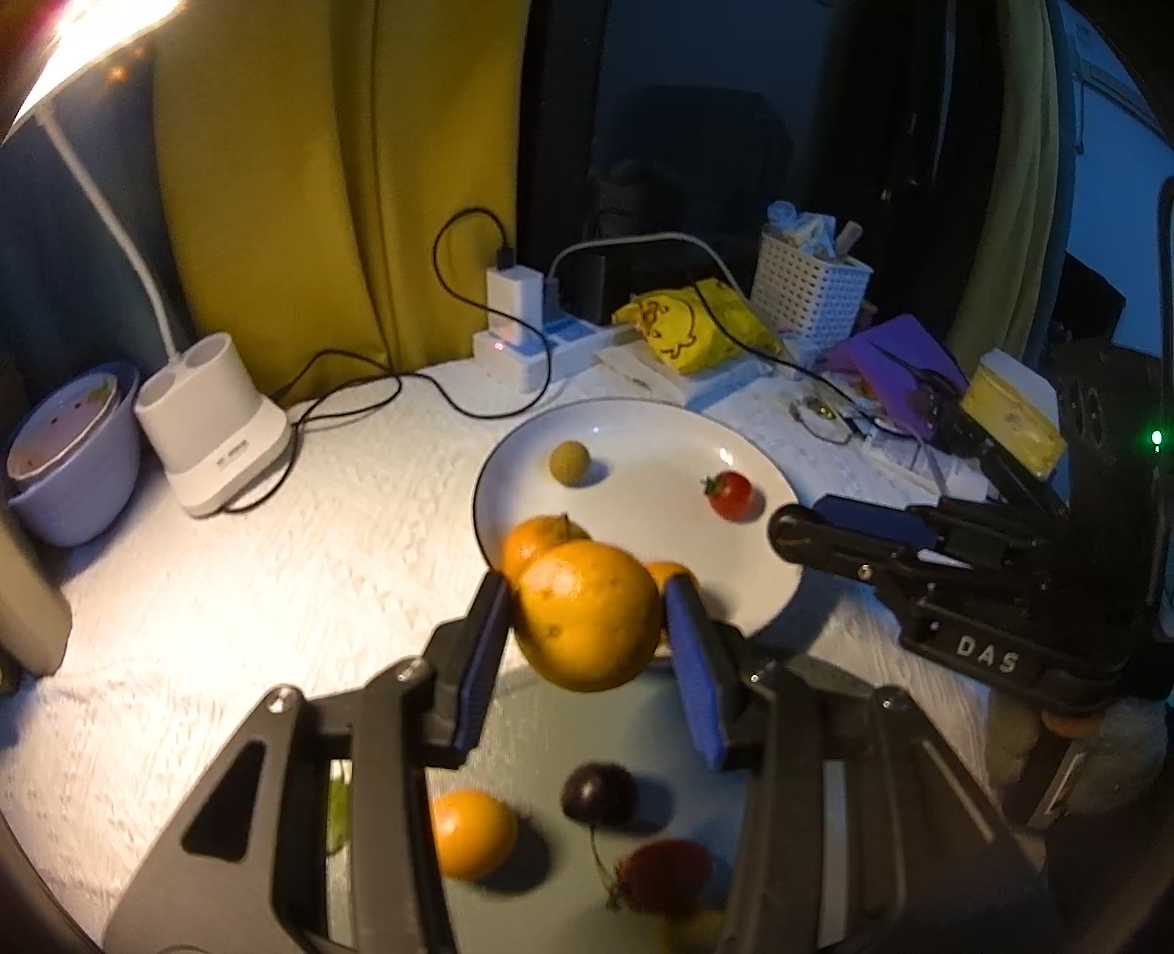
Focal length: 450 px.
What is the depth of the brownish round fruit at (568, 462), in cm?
25.4
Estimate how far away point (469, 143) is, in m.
0.238
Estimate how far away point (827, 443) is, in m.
0.326
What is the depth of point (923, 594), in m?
0.107
